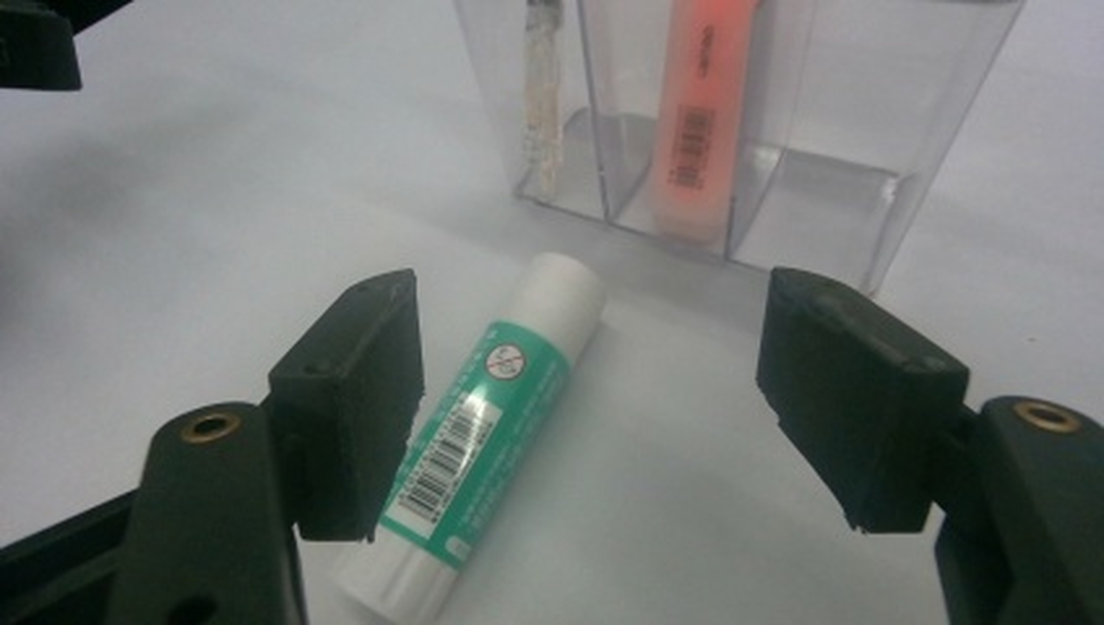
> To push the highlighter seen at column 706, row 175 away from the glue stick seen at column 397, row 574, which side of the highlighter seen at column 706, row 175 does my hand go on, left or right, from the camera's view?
left
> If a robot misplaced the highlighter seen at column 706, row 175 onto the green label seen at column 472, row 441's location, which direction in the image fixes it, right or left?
right
